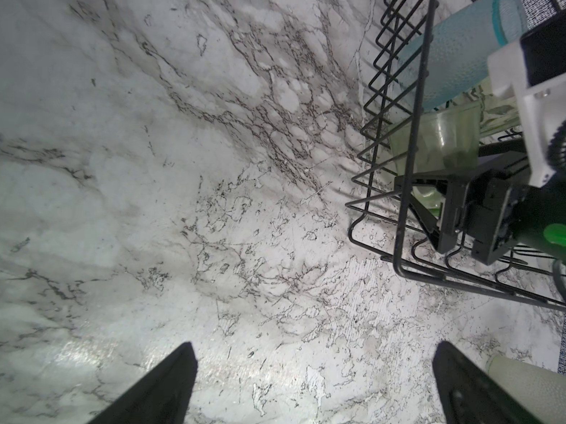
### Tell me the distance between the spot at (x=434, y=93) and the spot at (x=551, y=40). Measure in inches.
5.2 in

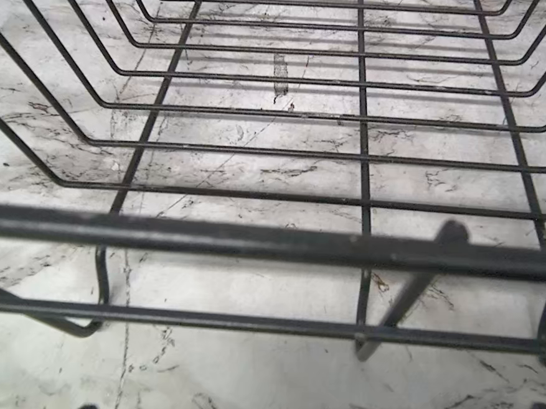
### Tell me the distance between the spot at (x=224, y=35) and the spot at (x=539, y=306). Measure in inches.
9.7 in

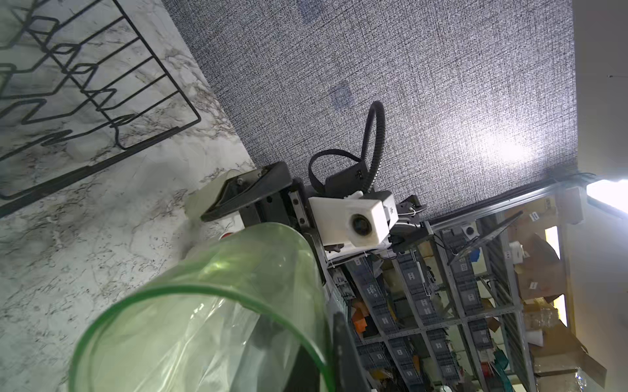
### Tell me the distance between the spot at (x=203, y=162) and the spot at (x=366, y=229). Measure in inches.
18.4 in

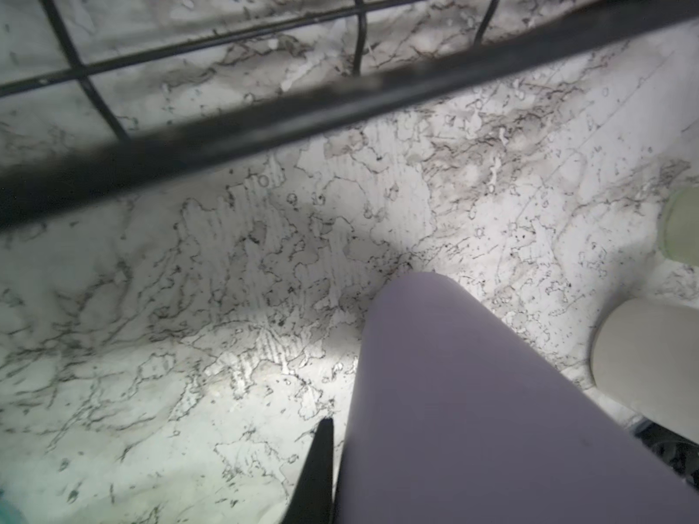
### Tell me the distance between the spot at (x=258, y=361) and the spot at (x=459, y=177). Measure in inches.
6.0 in

